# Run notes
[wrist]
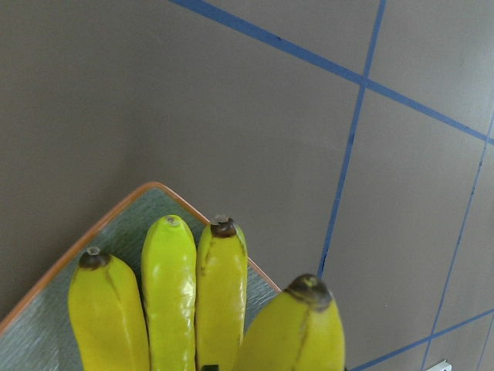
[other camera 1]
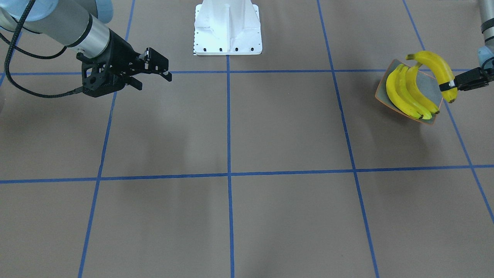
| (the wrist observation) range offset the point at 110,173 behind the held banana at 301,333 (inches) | 5.5 |
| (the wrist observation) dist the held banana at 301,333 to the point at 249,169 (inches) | 8.9 |
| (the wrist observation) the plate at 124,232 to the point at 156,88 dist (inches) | 4.4 |
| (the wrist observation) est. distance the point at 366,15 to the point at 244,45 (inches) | 6.6 |
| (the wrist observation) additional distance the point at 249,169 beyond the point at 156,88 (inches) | 2.8 |
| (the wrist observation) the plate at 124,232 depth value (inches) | 8.4 |
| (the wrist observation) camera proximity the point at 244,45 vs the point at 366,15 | point at 244,45 |
